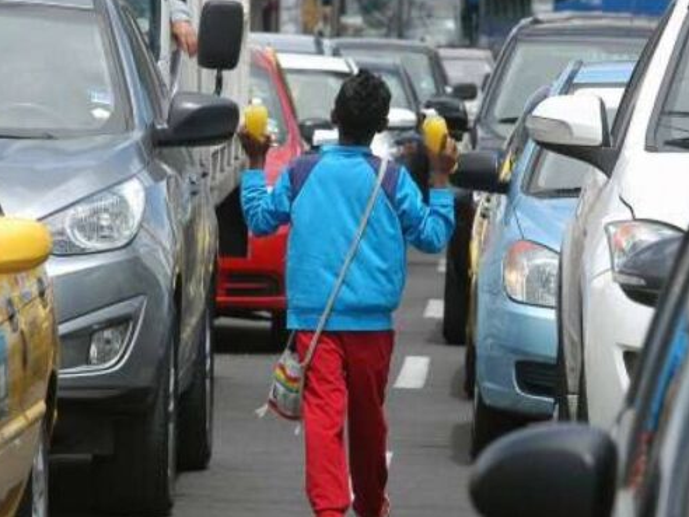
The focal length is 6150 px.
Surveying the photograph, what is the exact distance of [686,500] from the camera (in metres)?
7.80

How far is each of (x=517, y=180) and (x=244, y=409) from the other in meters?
3.21

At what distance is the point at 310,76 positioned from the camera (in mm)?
48931

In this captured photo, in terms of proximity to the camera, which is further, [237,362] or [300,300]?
[237,362]

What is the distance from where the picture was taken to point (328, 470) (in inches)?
733

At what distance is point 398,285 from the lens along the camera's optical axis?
1904cm

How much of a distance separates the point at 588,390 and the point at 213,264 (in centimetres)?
854

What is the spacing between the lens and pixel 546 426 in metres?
8.91

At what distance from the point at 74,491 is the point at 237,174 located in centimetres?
1155

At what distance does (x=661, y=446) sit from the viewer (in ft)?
27.3

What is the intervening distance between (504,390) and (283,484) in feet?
3.10

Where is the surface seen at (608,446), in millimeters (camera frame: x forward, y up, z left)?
(8859, -270, -380)

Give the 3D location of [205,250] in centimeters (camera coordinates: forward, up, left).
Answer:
(2420, 3, 55)

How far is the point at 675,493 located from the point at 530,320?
614 inches

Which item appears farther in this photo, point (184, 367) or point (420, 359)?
point (420, 359)

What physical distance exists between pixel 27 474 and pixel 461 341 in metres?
19.4

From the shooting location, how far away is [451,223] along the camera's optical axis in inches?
751

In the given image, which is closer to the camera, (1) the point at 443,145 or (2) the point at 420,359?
(1) the point at 443,145

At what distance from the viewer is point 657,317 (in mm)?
9688

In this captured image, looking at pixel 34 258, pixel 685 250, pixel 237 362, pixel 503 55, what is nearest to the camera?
pixel 685 250

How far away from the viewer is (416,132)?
44.9 m

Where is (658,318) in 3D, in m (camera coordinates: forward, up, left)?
(9.65, -0.09, -0.49)

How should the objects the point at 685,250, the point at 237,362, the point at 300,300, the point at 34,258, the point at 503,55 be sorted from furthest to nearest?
the point at 503,55 > the point at 237,362 > the point at 300,300 > the point at 34,258 > the point at 685,250
